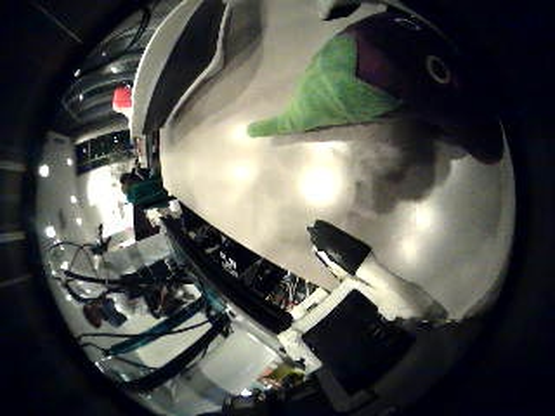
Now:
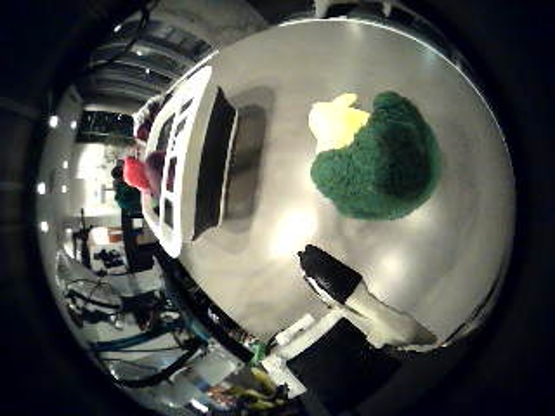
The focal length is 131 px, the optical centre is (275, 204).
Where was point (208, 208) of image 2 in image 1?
[203, 34]
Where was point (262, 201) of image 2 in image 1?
[270, 22]
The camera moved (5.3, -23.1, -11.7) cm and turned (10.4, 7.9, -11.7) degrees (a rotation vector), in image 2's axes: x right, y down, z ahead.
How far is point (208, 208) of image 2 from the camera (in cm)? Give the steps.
In image 1: (203, 34)
Lens distortion: too large to triangulate
Estimated depth ~ 20.6 cm
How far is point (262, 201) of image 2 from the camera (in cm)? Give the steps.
In image 1: (270, 22)
Lens distortion: too large to triangulate
Estimated depth ~ 23.1 cm
